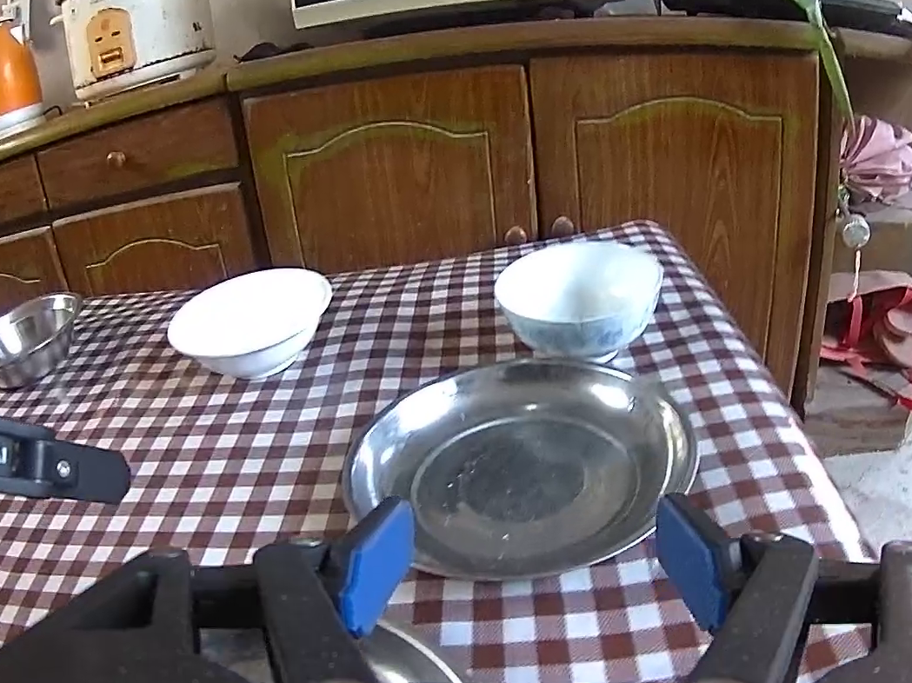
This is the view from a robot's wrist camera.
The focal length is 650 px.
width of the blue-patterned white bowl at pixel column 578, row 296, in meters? About 0.123 m
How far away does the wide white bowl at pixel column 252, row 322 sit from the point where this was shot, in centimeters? About 57.2 cm
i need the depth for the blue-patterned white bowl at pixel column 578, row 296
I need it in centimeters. About 54.9 cm
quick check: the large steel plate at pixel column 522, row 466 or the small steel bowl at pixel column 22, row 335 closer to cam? The large steel plate
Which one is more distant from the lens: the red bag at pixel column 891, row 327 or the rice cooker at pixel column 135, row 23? The red bag
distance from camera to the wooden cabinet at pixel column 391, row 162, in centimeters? About 78.2 cm
